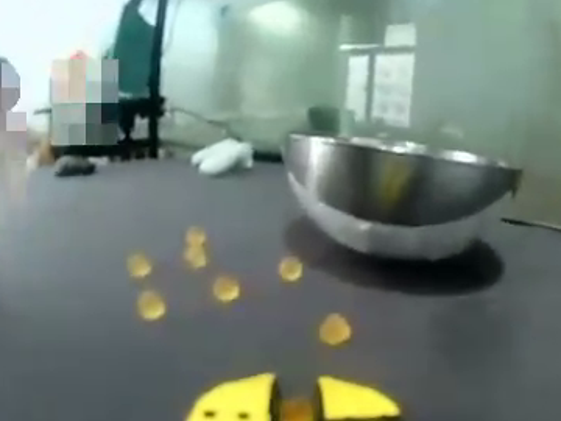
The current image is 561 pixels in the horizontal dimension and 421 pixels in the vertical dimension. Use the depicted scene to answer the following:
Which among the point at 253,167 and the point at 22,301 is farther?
the point at 253,167

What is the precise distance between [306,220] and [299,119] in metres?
0.580

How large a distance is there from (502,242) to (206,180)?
17.56 inches

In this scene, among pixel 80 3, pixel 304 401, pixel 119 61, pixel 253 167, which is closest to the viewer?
pixel 304 401

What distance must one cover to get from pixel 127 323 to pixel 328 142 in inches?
6.04

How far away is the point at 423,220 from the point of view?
0.180m

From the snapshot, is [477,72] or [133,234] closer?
[133,234]

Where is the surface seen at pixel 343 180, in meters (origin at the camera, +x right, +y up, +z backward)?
(0.038, 0.019, -0.195)

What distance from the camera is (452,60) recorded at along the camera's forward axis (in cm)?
49.6

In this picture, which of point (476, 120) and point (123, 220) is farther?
point (476, 120)

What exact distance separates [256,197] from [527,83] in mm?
474

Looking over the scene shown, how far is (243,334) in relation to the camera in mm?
155

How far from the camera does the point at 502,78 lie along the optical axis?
1.399ft

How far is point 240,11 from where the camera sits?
3.343 ft

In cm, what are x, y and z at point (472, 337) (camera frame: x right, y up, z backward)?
(10.6, -6.9, -14.8)

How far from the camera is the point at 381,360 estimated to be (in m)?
0.136

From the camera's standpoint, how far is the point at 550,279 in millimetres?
210

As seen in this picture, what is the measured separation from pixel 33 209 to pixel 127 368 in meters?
0.353

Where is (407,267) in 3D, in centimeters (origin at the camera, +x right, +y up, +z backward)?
(9.8, -4.4, -23.8)

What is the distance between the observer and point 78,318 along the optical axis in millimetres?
151

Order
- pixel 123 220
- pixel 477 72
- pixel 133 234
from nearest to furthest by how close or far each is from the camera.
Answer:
pixel 133 234 < pixel 123 220 < pixel 477 72

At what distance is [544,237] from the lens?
1.048 ft

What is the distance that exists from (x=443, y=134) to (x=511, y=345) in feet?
1.622
